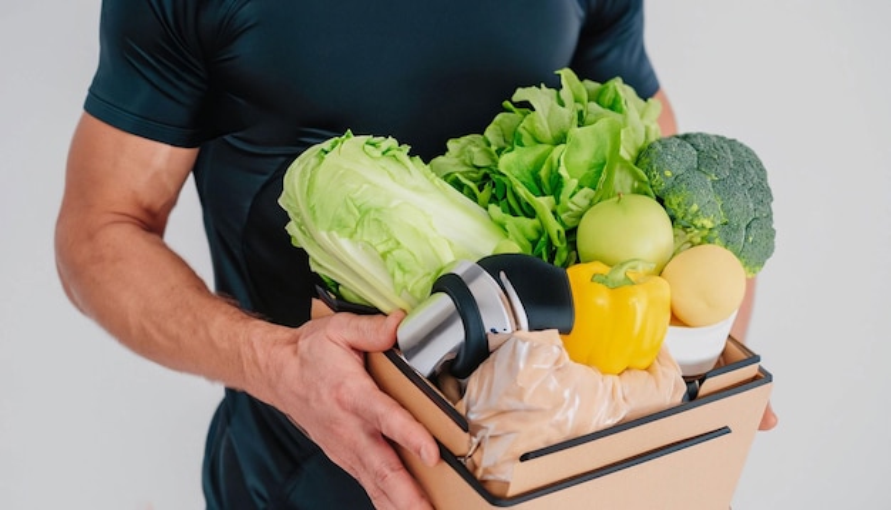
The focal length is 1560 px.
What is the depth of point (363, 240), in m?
1.263
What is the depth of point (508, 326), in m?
1.156
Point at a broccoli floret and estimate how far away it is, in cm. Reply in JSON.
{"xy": [713, 194], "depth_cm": 128.7}
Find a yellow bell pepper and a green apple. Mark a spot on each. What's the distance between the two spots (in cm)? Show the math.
Yellow bell pepper: at (617, 315), depth ≈ 117.4 cm
Green apple: at (626, 232), depth ≈ 122.7 cm
Gap across the image ≈ 6.4 cm
Depth gap = 122.7 - 117.4 = 5.3 cm
Distance = √(gap across the image² + depth gap²) = √(6.4² + 5.3²) = 8.3 cm
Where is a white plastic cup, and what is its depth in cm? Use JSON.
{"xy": [698, 345], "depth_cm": 124.1}
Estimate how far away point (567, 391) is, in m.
1.136
